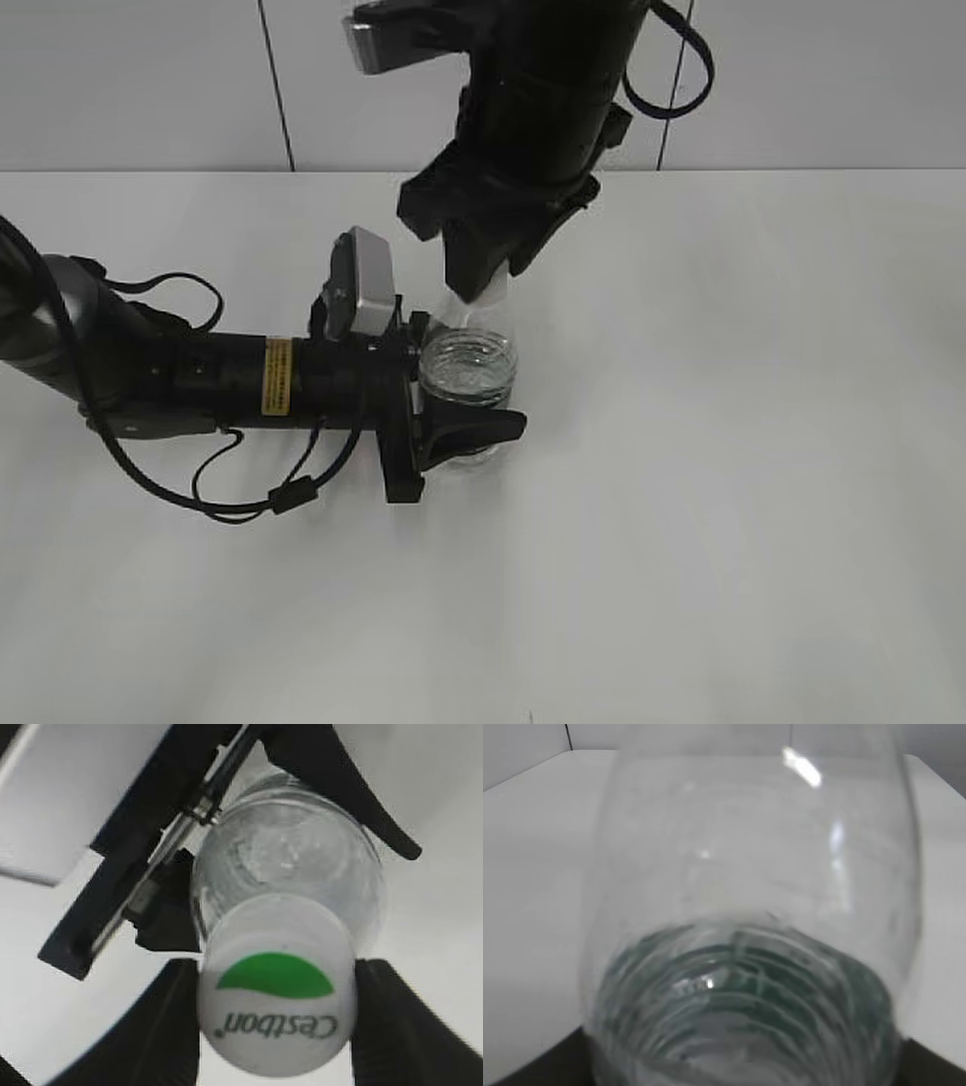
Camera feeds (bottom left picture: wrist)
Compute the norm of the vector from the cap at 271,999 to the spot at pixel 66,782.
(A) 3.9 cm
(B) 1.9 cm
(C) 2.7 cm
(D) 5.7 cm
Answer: D
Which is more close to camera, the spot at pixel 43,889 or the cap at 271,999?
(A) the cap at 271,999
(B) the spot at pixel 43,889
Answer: A
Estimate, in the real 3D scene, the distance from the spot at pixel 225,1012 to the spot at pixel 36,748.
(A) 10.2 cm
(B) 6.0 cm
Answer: B
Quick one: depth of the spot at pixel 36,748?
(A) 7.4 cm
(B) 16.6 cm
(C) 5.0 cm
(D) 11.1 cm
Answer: D
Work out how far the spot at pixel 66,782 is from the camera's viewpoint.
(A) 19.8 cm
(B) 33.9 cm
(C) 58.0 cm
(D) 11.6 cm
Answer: D
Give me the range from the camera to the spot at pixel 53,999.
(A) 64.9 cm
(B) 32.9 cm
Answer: B
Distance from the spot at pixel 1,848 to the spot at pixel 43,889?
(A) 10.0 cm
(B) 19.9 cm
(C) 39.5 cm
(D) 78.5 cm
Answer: B
